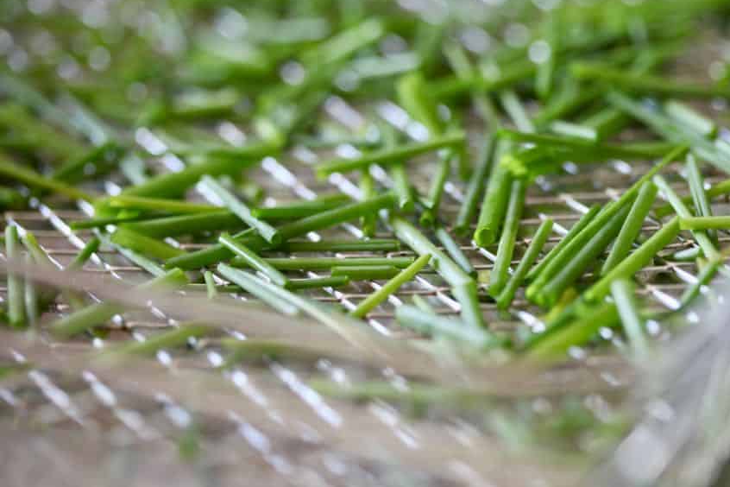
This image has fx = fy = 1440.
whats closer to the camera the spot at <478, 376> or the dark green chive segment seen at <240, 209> the spot at <478, 376>
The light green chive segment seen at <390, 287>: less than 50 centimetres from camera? yes
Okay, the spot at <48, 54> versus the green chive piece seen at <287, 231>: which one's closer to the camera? the green chive piece seen at <287, 231>
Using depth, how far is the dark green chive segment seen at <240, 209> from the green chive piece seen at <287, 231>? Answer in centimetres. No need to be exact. 1 centimetre
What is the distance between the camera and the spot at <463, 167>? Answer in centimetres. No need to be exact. 26 centimetres
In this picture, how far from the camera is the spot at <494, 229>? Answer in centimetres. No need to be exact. 24 centimetres
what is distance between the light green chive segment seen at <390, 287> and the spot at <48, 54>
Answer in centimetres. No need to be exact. 13 centimetres
